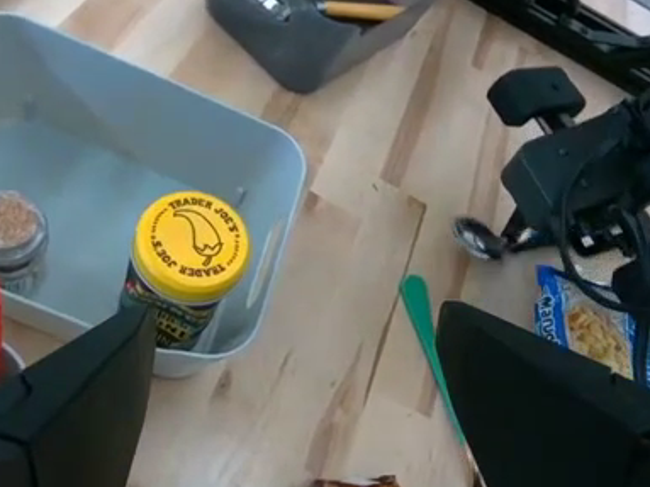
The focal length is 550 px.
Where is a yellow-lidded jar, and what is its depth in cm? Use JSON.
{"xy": [192, 241], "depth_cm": 22.8}
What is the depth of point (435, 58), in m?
0.51
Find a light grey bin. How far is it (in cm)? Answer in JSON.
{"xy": [67, 128], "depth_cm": 35.3}
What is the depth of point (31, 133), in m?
0.35
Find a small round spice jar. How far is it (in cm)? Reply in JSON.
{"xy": [2, 226], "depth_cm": 26.0}
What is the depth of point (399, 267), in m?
0.39
